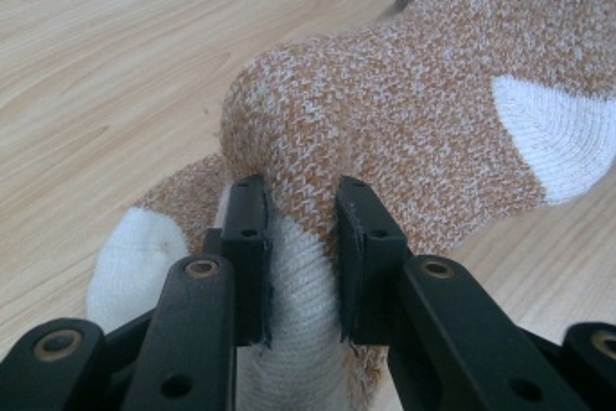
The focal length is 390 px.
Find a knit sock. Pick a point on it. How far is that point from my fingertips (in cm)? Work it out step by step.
Where the fingertips would meet: pixel (293, 221), depth ≈ 11.4 cm
Knit sock: pixel (451, 103), depth ≈ 13.2 cm
Forward = object depth − fingertip depth = 13.2 − 11.4 = 1.8 cm
Right of the fingertips ≈ 5.5 cm
Down from the fingertips ≈ -3.9 cm
Distance = √(forward² + right² + down²) = √(1.8² + 5.5² + (-3.9)²) = 7.0 cm
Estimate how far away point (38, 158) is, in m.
0.23
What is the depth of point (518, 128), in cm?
14.2
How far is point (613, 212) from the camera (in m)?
0.20
